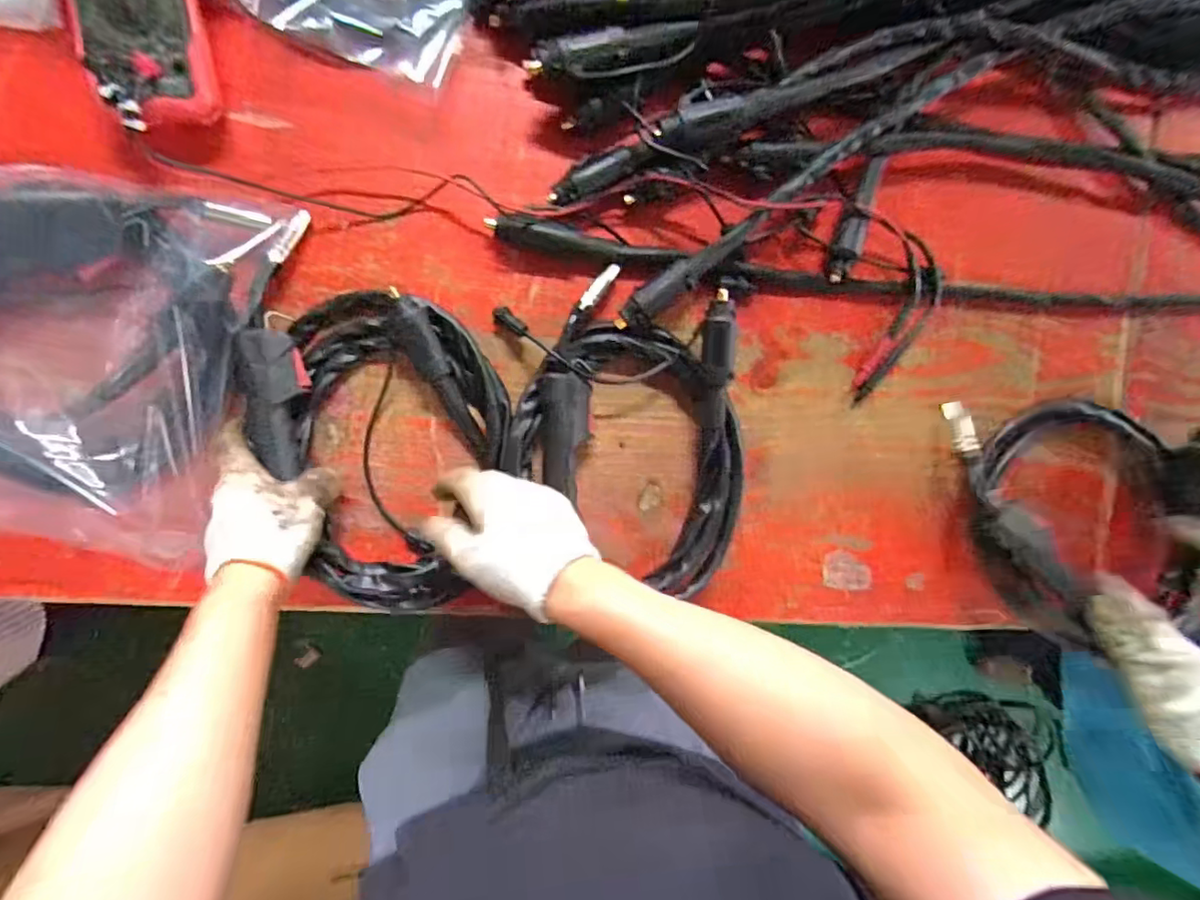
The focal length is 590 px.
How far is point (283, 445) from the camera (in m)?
0.511
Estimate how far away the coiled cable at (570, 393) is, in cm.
58.7
